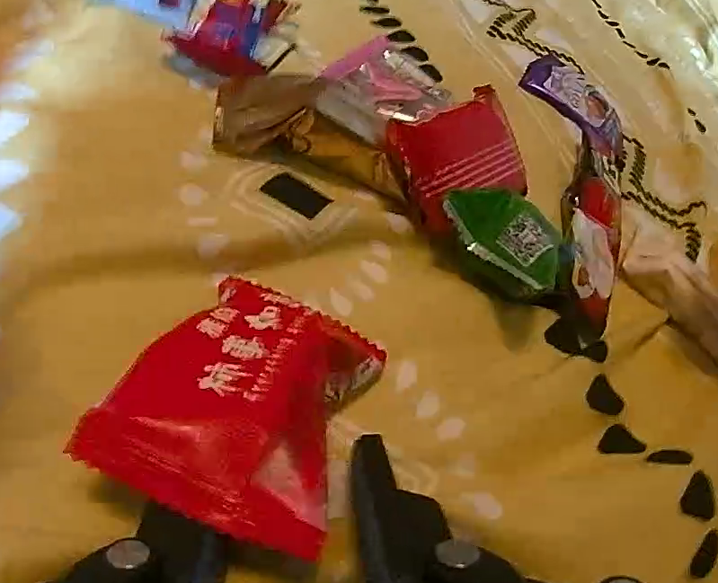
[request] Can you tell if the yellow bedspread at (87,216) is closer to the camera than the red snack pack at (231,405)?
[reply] No
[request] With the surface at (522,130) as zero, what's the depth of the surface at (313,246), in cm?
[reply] -10.6
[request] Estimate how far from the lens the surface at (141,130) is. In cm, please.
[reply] 16.8
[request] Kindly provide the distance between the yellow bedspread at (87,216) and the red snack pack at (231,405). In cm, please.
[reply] 8.2
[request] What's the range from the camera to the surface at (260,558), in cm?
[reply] 10.2
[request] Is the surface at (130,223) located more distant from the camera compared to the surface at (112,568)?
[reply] Yes
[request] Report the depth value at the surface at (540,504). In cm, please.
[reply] 13.6
